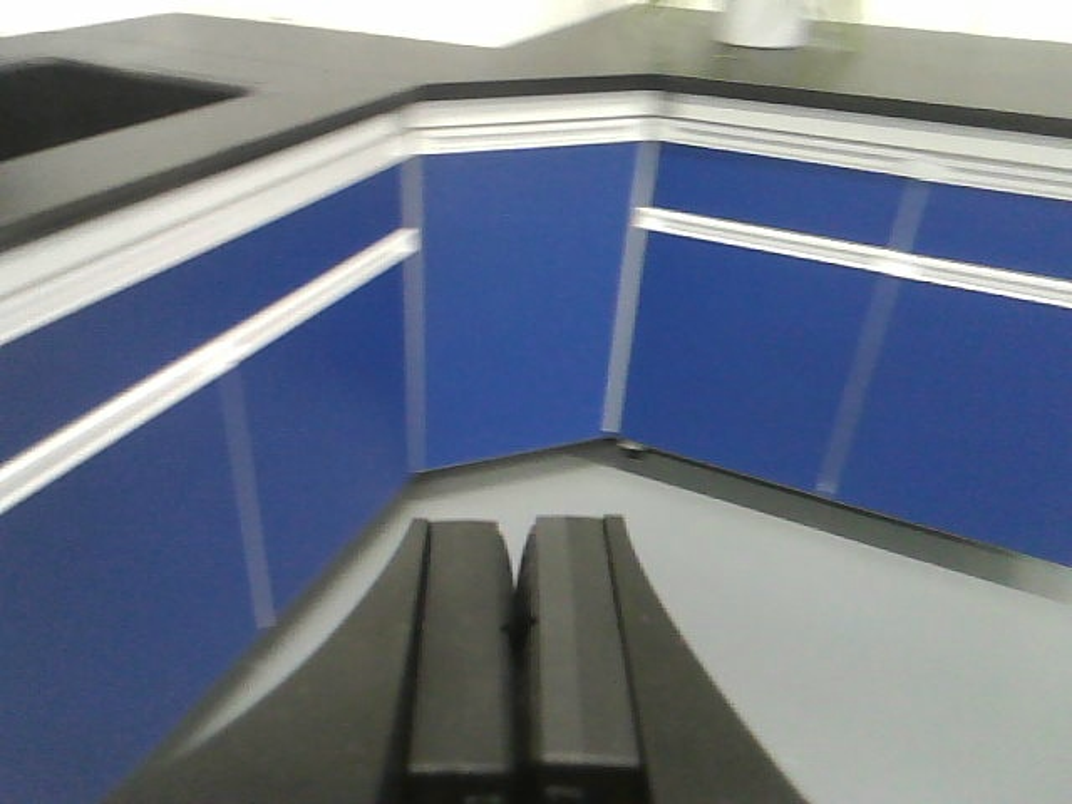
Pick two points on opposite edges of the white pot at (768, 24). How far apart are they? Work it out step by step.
Real size ≈ 15.2 cm
Endpoints: (716, 24), (808, 24)
Size in pixels = 808 - 716 = 92 px
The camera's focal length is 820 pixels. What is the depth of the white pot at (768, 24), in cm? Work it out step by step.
Distance from the camera = focal length · real size / size in pixels = 820 · 15.2 / 92 = 135.5 cm
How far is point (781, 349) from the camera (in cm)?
136.4
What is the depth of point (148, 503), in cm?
82.5
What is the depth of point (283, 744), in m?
0.07
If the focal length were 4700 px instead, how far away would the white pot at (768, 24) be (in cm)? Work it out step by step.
Distance from the camera = focal length · real size / size in pixels = 4700 · 15.2 / 92 = 776.5 cm
